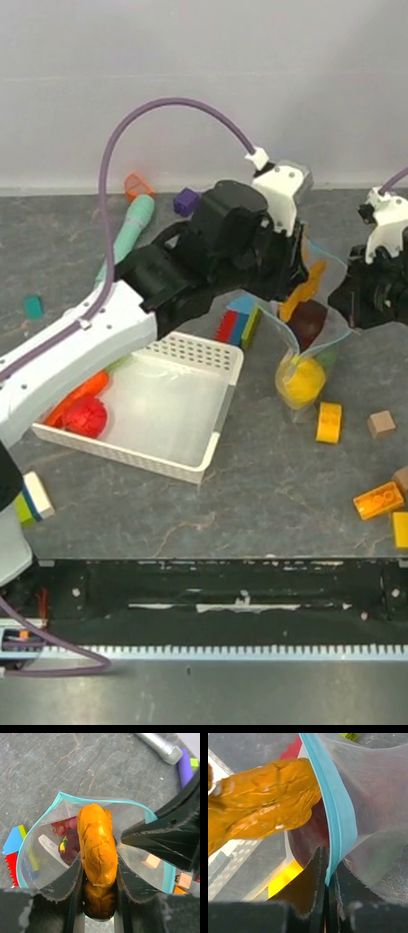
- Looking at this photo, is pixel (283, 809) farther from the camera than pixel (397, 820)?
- No.
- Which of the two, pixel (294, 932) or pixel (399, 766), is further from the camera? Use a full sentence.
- Comparing pixel (399, 766) and pixel (294, 932), the more distant object is pixel (399, 766).
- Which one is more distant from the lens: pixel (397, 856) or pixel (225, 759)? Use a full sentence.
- Comparing pixel (397, 856) with pixel (225, 759), the object at greater depth is pixel (225, 759).
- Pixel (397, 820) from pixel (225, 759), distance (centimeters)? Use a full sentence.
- A string stretched from pixel (397, 820) to pixel (225, 759) would measure 26.8 centimetres.
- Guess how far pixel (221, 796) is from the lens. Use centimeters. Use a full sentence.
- From the lens, pixel (221, 796) is about 11.8 centimetres away.
